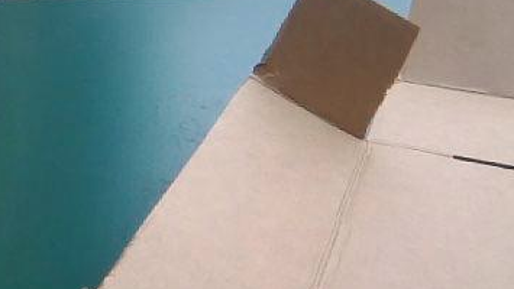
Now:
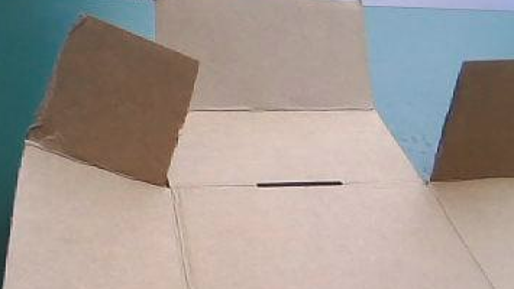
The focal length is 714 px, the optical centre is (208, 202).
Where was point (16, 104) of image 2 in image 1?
[72, 106]
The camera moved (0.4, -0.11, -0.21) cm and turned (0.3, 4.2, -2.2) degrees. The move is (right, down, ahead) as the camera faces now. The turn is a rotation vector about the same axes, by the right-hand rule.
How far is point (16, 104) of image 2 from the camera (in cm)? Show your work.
In image 1: (72, 106)
Lens distortion: small
Corrected for the turn = (72, 106) rotated by (-0.3, -4.2, 2.2) degrees = (21, 102)
Parallax in x = 21 - 16 = 5 px, too small to triangulate
Depth by eye ≈ 54.7 cm
